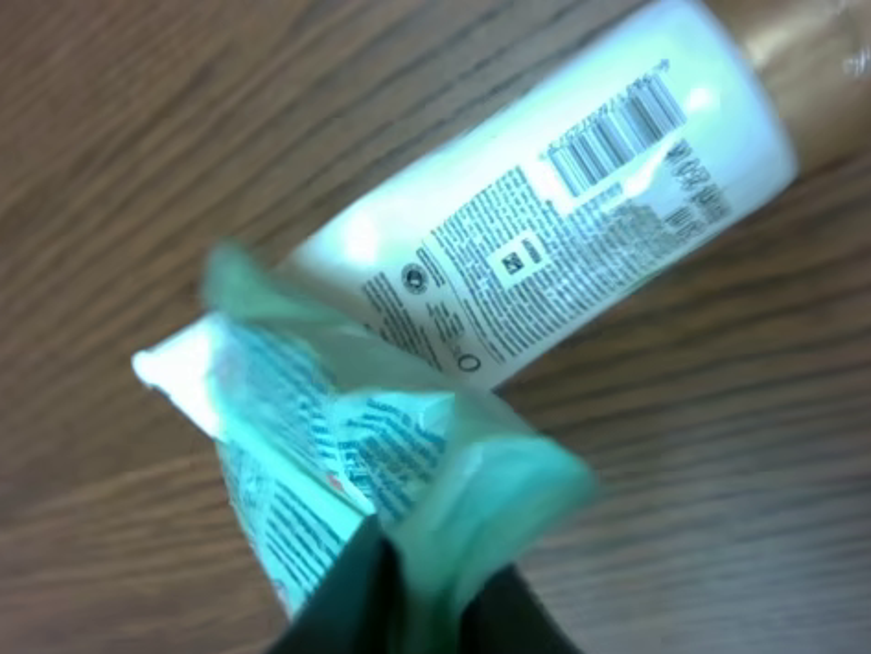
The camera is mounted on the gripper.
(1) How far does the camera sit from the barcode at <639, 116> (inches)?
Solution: It's roughly 5 in from the lens.
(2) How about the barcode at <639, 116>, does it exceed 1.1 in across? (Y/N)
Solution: N
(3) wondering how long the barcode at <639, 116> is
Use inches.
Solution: I'd guess 1 in.
